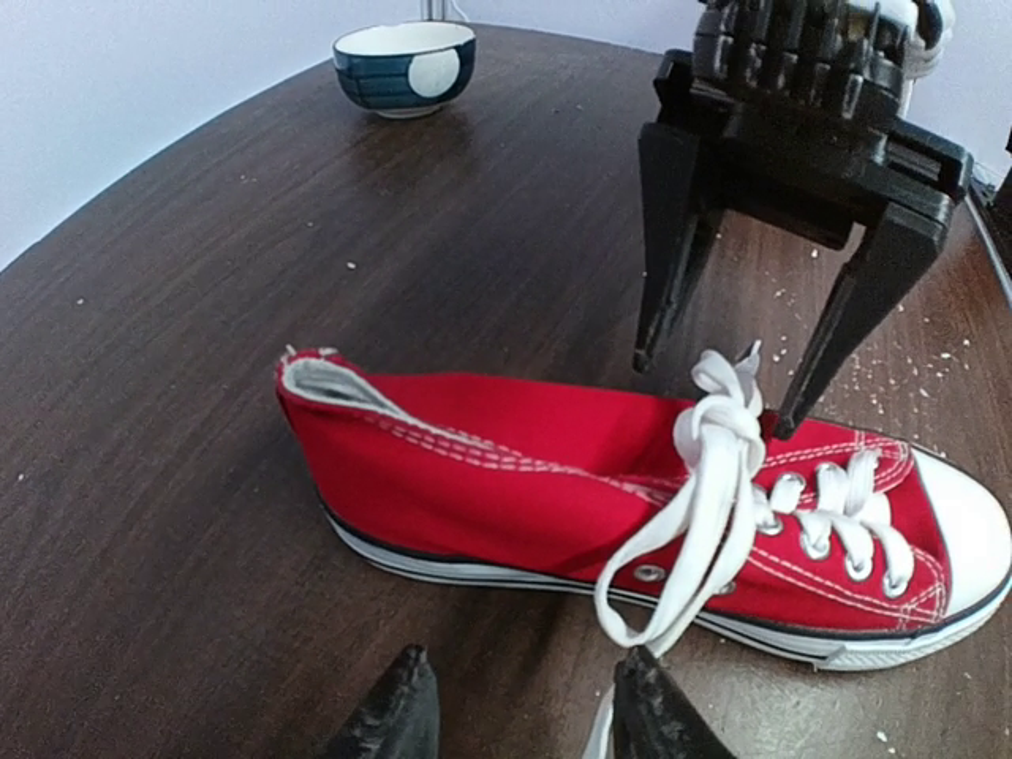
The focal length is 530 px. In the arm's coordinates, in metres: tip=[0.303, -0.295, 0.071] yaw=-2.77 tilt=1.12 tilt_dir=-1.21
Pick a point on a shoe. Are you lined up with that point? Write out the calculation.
Shoe: at (830, 546)
Spot straight below the gripper: (522, 706)
Offset right in the image ≈ 0.081 m
Offset up in the image ≈ 0.029 m
Image right, in the arm's axes = (cos(yaw), sin(yaw)) = (cos(-2.77), sin(-2.77)) = (-0.932, -0.363)
Image up, in the arm's axes = (-sin(yaw), cos(yaw)) = (0.363, -0.932)
Move = offset right · image right + offset up · image up = 0.081 · (-0.932, -0.363) + 0.029 · (0.363, -0.932) = (-0.065, -0.056) m
Target = tip + move = (0.303, -0.295) + (-0.065, -0.056) = (0.238, -0.351) m
Distance to move = √((-0.065)² + (-0.056)²) = 0.086 m
Lined up (within 0.02 m)? 0.086 ≥ 0.02, so no
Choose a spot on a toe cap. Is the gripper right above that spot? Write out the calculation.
Toe cap: at (971, 517)
Spot straight below the gripper: (522, 706)
Offset right in the image ≈ 0.150 m
Offset up in the image ≈ 0.034 m
Image right, in the arm's axes = (cos(yaw), sin(yaw)) = (cos(-2.77), sin(-2.77)) = (-0.932, -0.363)
Image up, in the arm's axes = (-sin(yaw), cos(yaw)) = (0.363, -0.932)
Move = offset right · image right + offset up · image up = 0.150 · (-0.932, -0.363) + 0.034 · (0.363, -0.932) = (-0.127, -0.086) m
Target = tip + move = (0.303, -0.295) + (-0.127, -0.086) = (0.176, -0.381) m
Distance to move = √((-0.127)² + (-0.086)²) = 0.153 m
Lined up (within 0.02 m)? 0.153 ≥ 0.02, so no
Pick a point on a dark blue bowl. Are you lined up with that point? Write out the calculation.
Dark blue bowl: at (402, 70)
Spot straight below the gripper: (522, 706)
Offset right in the image ≈ -0.085 m
Offset up in the image ≈ 0.363 m
Image right, in the arm's axes = (cos(yaw), sin(yaw)) = (cos(-2.77), sin(-2.77)) = (-0.932, -0.363)
Image up, in the arm's axes = (-sin(yaw), cos(yaw)) = (0.363, -0.932)
Move = offset right · image right + offset up · image up = -0.085 · (-0.932, -0.363) + 0.363 · (0.363, -0.932) = (0.211, -0.307) m
Target = tip + move = (0.303, -0.295) + (0.211, -0.307) = (0.514, -0.602) m
Distance to move = √(0.211² + (-0.307)²) = 0.373 m
Lined up (within 0.02 m)? 0.373 ≥ 0.02, so no
